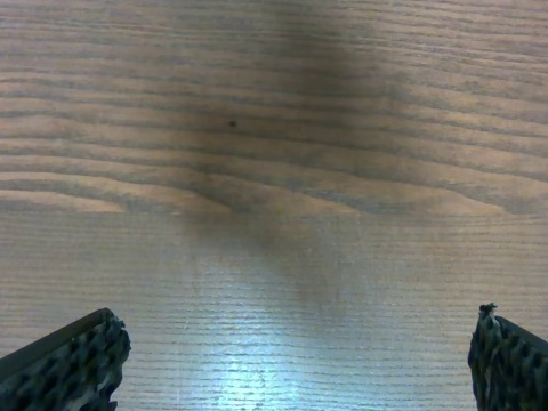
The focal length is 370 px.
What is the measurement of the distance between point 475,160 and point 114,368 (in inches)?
8.26

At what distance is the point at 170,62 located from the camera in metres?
0.225

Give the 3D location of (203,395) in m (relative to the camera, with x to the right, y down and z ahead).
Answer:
(-0.039, 0.105, 0.208)

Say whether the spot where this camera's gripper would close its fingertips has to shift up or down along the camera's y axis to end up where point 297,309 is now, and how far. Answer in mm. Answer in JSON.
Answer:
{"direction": "down", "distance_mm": 26}

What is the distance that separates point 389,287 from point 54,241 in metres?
0.193

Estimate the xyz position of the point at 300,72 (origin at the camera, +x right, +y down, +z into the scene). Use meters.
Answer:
(0.016, -0.080, 0.222)

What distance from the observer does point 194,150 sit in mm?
220

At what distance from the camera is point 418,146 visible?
0.215 m

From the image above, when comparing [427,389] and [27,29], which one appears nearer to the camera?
[427,389]

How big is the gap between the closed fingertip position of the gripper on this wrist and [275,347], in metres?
0.123

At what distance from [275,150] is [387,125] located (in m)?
0.068

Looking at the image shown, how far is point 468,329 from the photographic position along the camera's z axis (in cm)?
20.5

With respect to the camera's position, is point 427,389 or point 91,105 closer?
point 427,389

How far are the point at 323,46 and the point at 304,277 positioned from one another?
0.456 feet

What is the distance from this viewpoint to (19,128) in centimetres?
22.5

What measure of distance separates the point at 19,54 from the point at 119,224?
0.388ft

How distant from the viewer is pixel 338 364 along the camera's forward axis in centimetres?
20.6

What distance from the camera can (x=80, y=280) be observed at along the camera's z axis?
0.709 ft

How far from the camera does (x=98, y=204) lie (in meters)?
0.219

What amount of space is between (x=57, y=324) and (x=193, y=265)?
0.081 m

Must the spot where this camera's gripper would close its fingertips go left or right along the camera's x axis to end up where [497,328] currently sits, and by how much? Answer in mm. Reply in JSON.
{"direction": "right", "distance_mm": 48}

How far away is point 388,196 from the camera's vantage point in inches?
8.39

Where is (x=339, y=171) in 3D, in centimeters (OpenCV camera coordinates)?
(3.9, -2.0, 21.6)

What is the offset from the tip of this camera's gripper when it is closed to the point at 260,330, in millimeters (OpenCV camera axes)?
(-14, 37, 115)
